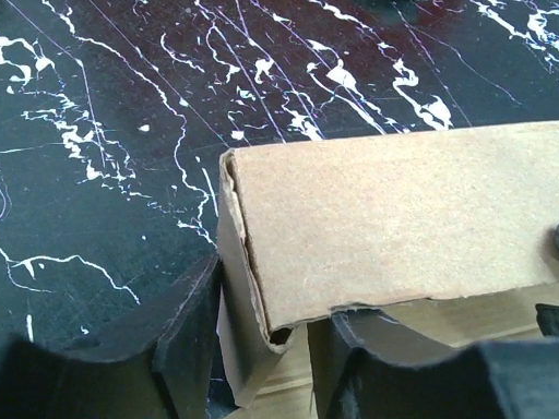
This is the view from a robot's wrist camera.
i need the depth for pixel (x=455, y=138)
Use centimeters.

12.6 cm.

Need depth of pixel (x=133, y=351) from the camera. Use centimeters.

6.7 cm.

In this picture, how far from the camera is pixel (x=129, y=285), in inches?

7.1 in.

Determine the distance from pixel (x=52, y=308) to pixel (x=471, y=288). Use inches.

6.2 in.

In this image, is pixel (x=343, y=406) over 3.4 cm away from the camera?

Yes.

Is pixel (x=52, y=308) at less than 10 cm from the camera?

No.

